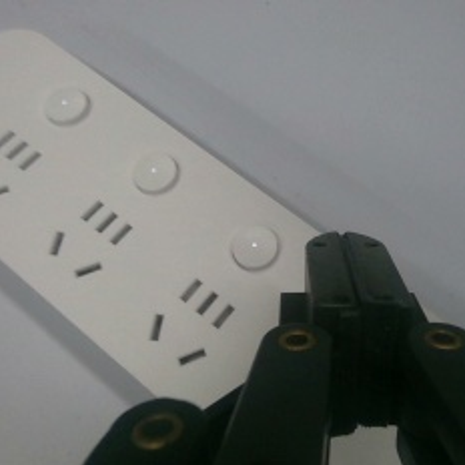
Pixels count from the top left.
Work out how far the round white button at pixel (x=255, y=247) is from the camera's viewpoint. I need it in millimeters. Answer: 133 mm
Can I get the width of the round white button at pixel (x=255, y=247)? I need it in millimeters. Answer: 14 mm
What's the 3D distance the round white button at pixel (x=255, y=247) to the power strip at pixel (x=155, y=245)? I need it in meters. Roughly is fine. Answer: 0.03 m
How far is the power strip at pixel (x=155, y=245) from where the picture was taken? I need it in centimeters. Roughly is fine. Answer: 13 cm
